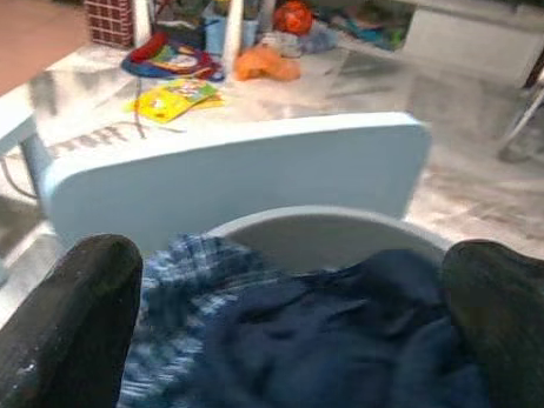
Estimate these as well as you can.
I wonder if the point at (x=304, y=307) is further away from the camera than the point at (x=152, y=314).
Yes.

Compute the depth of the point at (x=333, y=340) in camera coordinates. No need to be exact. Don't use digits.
Thirty-four centimetres.

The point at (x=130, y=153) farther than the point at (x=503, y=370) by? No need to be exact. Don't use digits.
Thirty-one centimetres.

